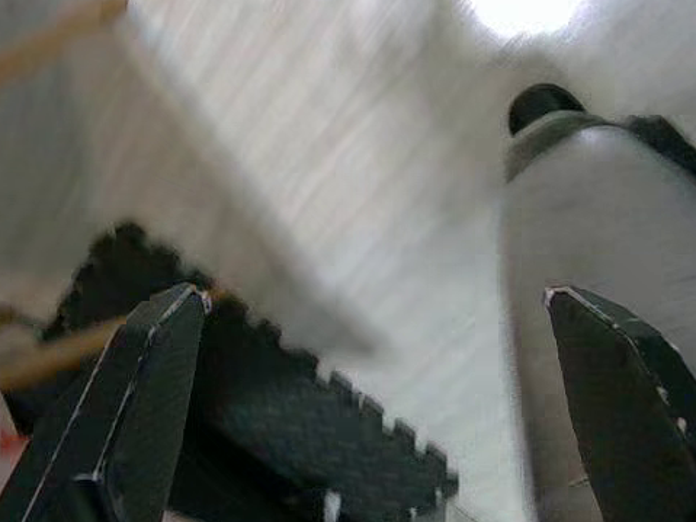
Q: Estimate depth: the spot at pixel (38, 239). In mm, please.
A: The depth is 836 millimetres.
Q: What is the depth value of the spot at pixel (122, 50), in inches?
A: 25.5 inches from the camera.
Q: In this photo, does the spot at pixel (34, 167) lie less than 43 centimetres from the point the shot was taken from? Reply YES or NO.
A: NO.
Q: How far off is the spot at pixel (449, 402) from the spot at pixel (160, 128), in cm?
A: Roughly 46.5 centimetres.
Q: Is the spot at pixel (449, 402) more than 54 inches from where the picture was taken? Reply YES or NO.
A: NO.
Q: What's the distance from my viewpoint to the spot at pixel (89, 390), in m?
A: It's roughly 0.076 metres from the lens.
